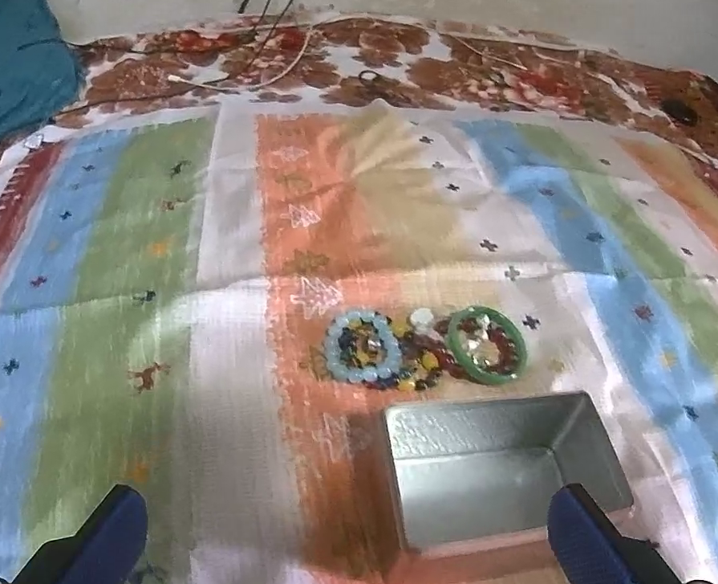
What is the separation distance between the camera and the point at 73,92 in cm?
73.8

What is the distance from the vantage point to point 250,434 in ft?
1.047

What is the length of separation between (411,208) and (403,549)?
39.9 cm

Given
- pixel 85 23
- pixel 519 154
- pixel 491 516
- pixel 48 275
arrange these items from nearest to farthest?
pixel 491 516 → pixel 48 275 → pixel 519 154 → pixel 85 23

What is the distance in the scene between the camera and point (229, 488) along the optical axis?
11.23 inches

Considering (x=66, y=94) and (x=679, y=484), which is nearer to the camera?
(x=679, y=484)

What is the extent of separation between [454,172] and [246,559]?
0.520 meters

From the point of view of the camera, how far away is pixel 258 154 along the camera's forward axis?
1.993 feet

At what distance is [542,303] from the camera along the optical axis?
0.449 meters

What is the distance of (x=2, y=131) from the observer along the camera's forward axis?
637 millimetres

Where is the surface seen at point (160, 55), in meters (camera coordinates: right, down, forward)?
(-0.382, -0.475, 0.837)

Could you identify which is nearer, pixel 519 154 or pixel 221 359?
pixel 221 359

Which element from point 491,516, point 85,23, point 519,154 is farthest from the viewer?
point 85,23

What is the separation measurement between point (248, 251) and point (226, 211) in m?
0.072

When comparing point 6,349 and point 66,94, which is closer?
point 6,349

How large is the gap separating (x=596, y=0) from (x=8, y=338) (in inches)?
52.01

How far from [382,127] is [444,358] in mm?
410

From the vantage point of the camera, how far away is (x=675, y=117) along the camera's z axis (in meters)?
0.946

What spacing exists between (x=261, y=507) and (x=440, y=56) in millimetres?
916

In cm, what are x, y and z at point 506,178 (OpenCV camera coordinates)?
(19.6, -15.4, 62.8)

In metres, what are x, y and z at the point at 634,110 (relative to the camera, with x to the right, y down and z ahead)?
(0.609, -0.421, 0.925)

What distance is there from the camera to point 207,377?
1.155 ft

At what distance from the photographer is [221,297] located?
404 mm
